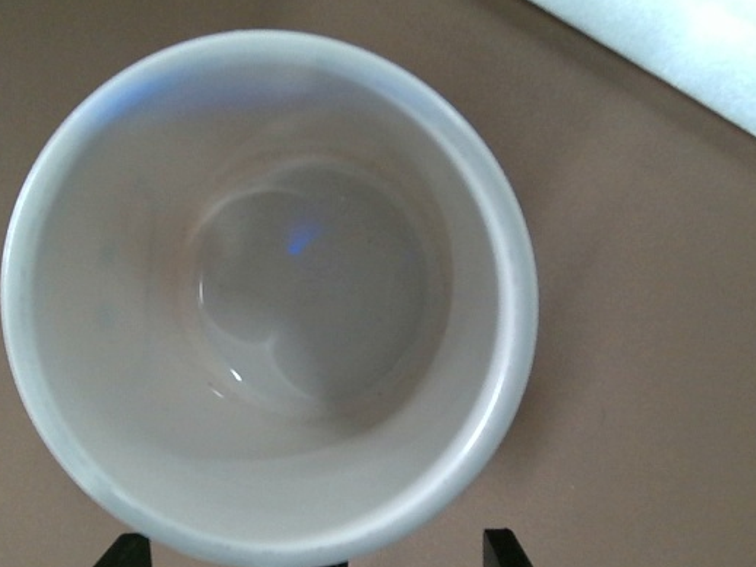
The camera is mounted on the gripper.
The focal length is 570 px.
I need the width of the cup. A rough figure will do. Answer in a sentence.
The cup is approximately 97 mm in width.
